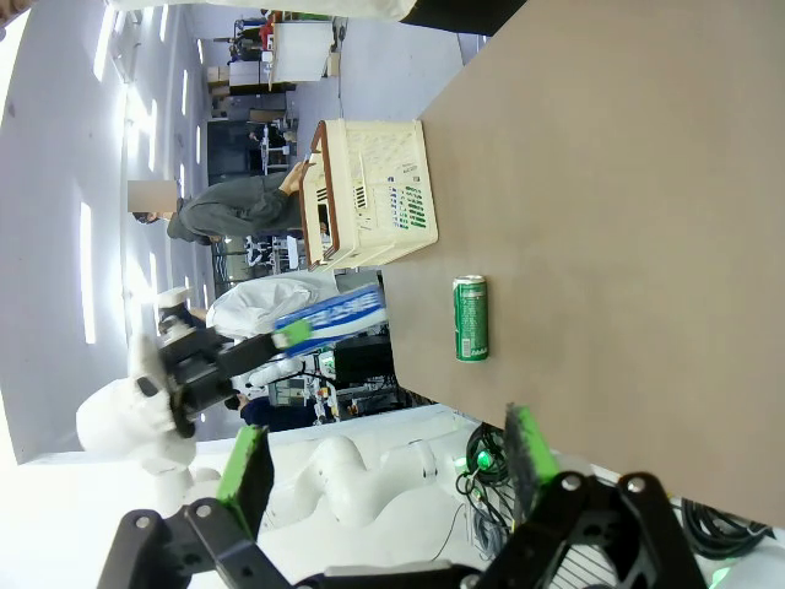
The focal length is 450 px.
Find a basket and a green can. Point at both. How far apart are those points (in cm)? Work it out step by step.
Basket: pixel (366, 184), depth ≈ 79.1 cm
Green can: pixel (470, 288), depth ≈ 66.4 cm
Difference across the image ≈ 25.6 cm
Depth difference = 79.1 − 66.4 = 12.7 cm
Total distance = √(difference across the image² + depth difference²) = √(25.6² + 12.7²) = 28.6 cm
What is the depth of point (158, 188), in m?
1.954
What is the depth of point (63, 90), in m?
2.266
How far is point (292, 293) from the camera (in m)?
1.920
